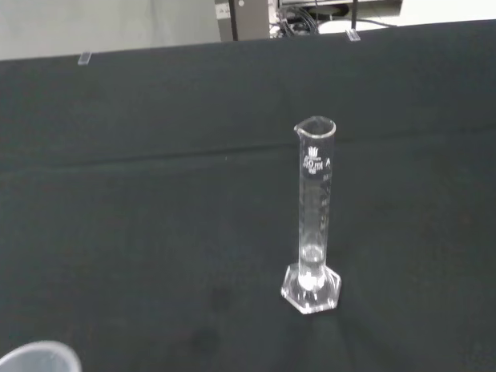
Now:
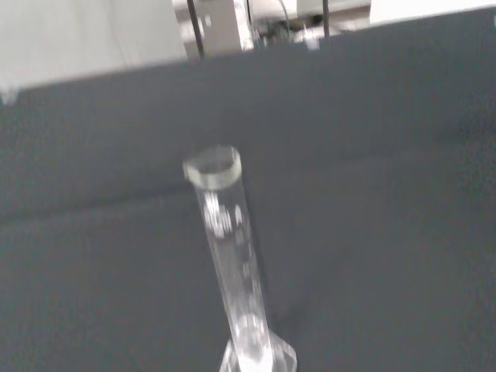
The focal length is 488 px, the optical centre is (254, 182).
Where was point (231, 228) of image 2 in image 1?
[321, 170]
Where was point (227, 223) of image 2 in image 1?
[320, 166]
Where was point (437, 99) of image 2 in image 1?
[461, 95]
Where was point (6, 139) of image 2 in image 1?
[87, 94]
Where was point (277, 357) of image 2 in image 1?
[328, 278]
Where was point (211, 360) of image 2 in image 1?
[273, 278]
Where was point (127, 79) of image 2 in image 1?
[189, 53]
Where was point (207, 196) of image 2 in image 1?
[310, 147]
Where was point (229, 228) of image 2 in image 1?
[320, 170]
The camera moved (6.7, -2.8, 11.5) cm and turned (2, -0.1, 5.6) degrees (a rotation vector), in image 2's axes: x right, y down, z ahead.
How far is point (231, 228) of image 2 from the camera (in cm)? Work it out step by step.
Match in image 1: (321, 170)
Lens distortion: small
Corrected for the turn = (321, 170) rotated by (-2, 0.1, -5.6) degrees = (321, 180)
Parallax in x = 321 - 231 = 90 px
Pixels from centre = 321 - 254 = 67 px
Depth = (focal length * move right - pixels from centre * move ahead) / parallax = (488 * 6.7 - 67 * 11.5) / 90 = (3269.6 - 770.5) / 90 = 2499.1 / 90 = 27.8 cm
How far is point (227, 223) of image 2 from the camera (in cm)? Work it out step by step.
Match in image 1: (320, 166)
Lens distortion: small
Corrected for the turn = (320, 166) rotated by (-2, 0.1, -5.6) degrees = (320, 177)
Parallax in x = 320 - 227 = 93 px
Pixels from centre = 320 - 254 = 66 px
Depth = (focal length * move right - pixels from centre * move ahead) / parallax = (488 * 6.7 - 66 * 11.5) / 93 = (3269.6 - 759) / 93 = 2510.6 / 93 = 27.0 cm
